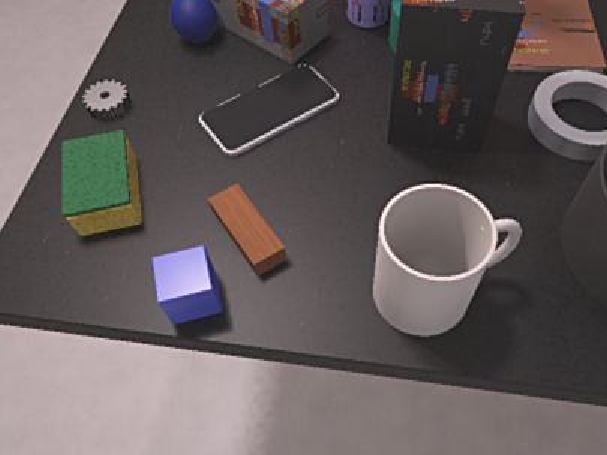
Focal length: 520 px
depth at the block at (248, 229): 0.498 m
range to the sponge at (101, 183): 0.520 m
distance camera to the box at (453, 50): 0.467 m
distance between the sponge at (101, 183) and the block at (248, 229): 0.149 m
